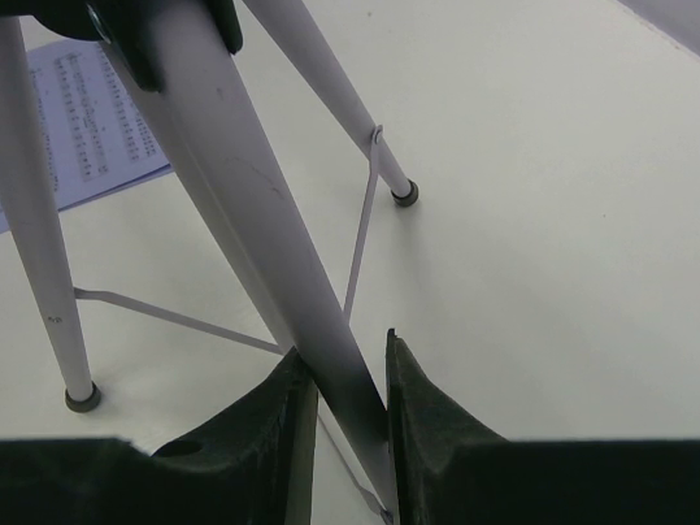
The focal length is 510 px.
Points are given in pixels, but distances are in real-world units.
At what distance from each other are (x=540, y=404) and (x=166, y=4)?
0.986 ft

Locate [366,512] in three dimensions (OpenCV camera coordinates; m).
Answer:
(0.010, 0.145, 0.289)

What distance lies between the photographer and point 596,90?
0.437m

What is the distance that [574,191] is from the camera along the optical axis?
0.386 meters

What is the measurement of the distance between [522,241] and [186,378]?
10.02 inches

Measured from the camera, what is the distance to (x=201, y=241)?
0.394 meters

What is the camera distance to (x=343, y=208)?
39.7cm

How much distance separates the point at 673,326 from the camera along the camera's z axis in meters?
0.326

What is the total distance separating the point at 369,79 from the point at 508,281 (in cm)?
22.9

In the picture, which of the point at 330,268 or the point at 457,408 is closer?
the point at 457,408

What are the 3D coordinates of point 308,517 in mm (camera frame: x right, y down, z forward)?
(-10, 61, 119)

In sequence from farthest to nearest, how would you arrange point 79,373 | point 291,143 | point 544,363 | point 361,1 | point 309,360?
point 361,1, point 291,143, point 544,363, point 79,373, point 309,360

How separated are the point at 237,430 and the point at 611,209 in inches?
14.51

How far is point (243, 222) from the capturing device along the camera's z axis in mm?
102

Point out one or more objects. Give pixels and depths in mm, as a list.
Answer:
- tripod leg [274, 247]: 105 mm

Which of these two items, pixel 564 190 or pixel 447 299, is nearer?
pixel 447 299

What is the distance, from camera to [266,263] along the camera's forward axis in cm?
10.7

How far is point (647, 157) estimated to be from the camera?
39.6 centimetres
